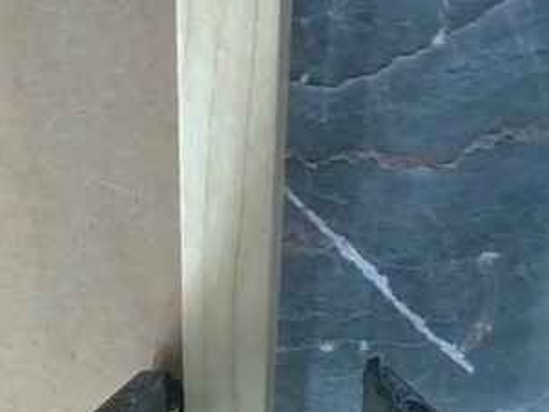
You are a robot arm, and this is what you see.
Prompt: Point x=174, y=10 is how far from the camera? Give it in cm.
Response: Around 12.6 centimetres.

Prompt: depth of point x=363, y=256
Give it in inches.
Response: I'd say 5.7 inches.

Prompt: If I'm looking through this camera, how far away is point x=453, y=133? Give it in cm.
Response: About 13.4 centimetres from the camera.

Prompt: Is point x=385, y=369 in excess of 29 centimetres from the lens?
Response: nope

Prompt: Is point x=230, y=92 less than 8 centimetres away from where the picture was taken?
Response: nope

